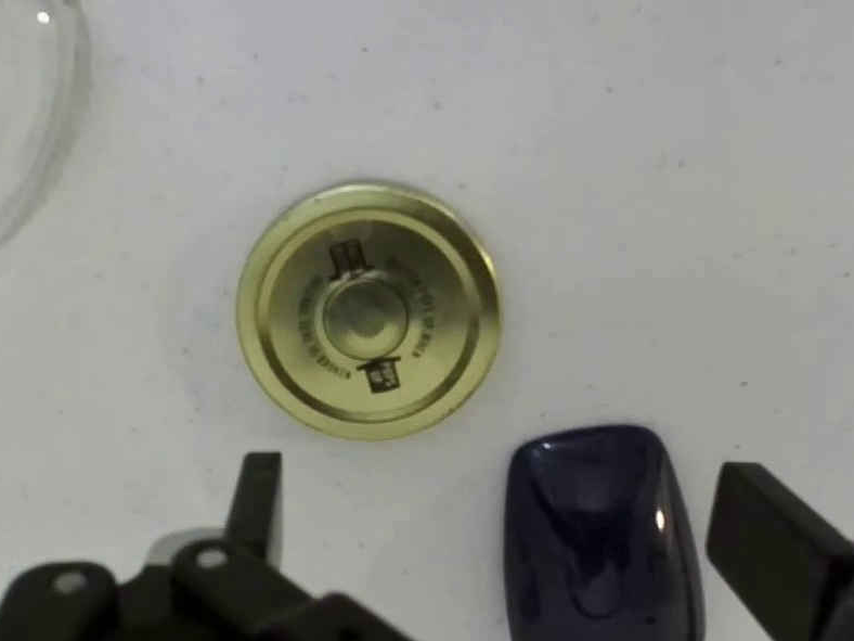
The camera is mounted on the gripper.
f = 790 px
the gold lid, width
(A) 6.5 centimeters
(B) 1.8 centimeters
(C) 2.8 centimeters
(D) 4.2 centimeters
A
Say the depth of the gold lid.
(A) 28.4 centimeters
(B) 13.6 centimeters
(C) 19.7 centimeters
C
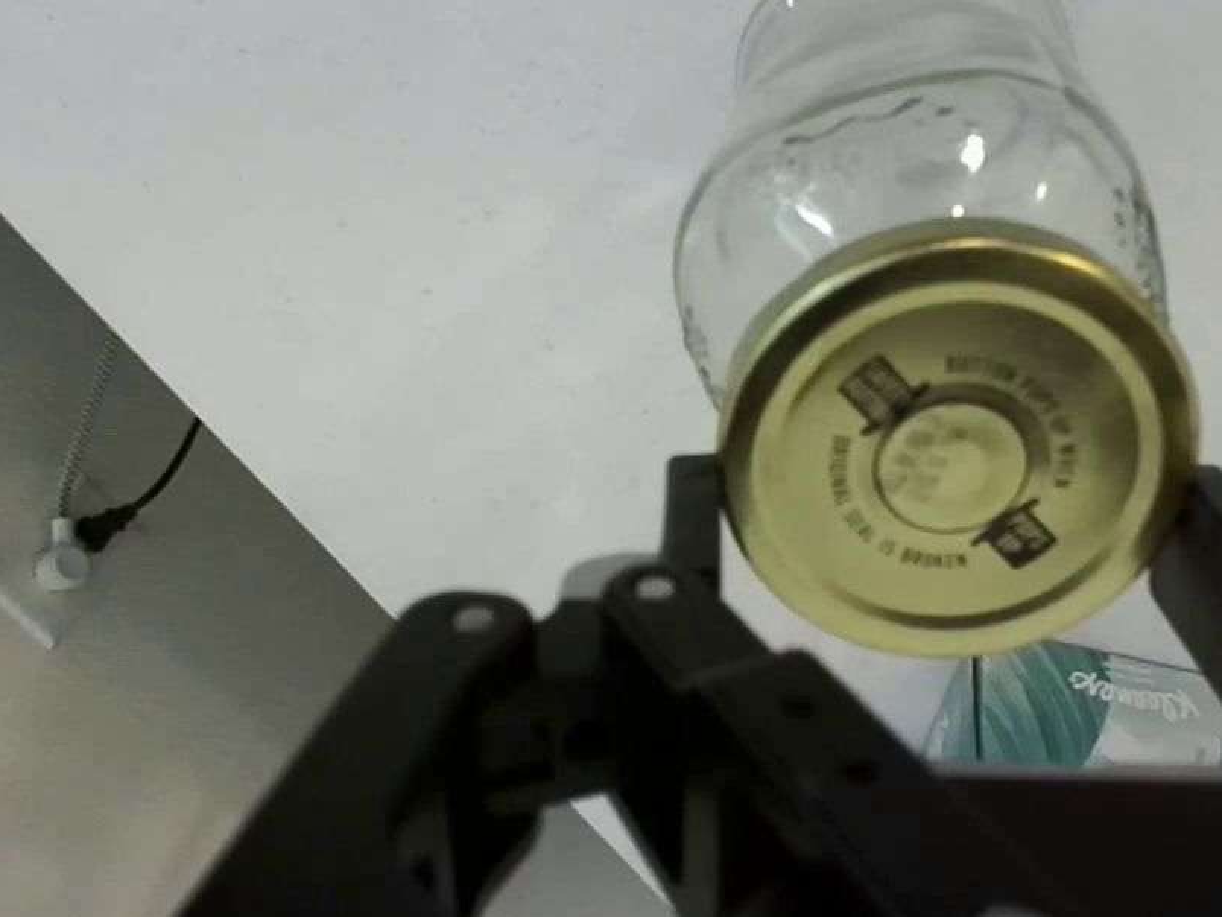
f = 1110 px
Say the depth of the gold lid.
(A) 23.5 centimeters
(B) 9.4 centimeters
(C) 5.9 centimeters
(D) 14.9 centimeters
D
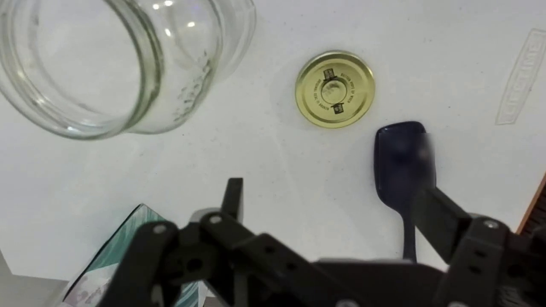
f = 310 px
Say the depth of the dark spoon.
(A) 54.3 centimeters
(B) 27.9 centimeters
B
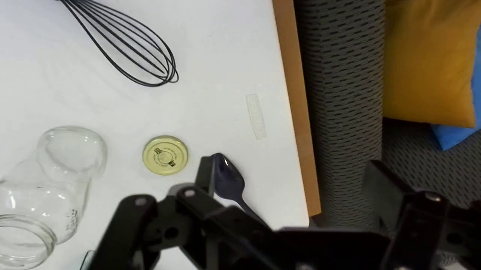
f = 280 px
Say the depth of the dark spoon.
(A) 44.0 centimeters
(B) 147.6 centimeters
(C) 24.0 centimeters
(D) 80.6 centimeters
A
